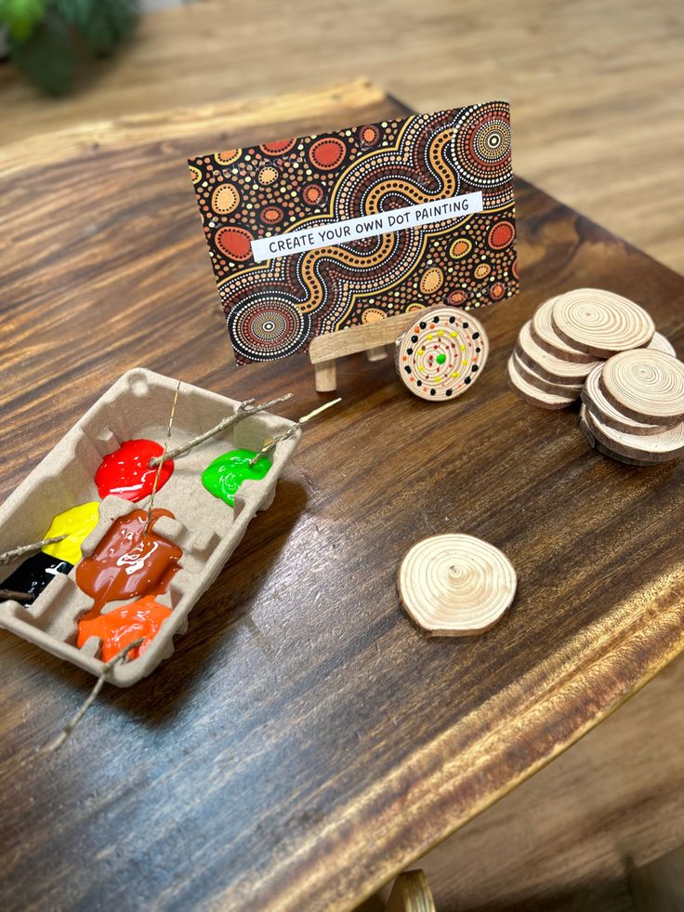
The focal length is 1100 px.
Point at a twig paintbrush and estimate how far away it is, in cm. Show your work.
Position in the image: (218, 428)
Opposite edges: (150, 465), (289, 392)
Span in the image = √((289 − 150)² + (465 − 392)²) = 157 px
Real span ≈ 9.1 cm
Depth = focal length × real span ÷ span in the image = 1100 × 9.1 ÷ 157 = 63.8 cm
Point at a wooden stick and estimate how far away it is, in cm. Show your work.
Position in the image: (161, 462)
Opposite edges: (144, 536), (179, 380)
Span in the image = √((179 − 144)² + (536 − 380)²) = 160 px
Real span ≈ 9.2 cm
Depth = focal length × real span ÷ span in the image = 1100 × 9.2 ÷ 160 = 63.2 cm
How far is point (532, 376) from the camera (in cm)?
69.0
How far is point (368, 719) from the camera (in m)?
0.560
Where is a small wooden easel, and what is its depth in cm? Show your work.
Position in the image: (354, 345)
Opposite edges: (313, 368), (419, 311)
Span in the image = √((419 − 313)² + (368 − 311)²) = 120 px
Real span ≈ 7.4 cm
Depth = focal length × real span ÷ span in the image = 1100 × 7.4 ÷ 120 = 67.8 cm
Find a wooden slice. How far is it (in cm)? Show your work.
Position in the image: (455, 585)
Opposite edges: (399, 583), (515, 587)
Span in the image = √((515 − 399)² + (587 − 583)²) = 116 px
Real span ≈ 6.3 cm
Depth = focal length × real span ÷ span in the image = 1100 × 6.3 ÷ 116 = 59.7 cm
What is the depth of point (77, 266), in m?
0.810
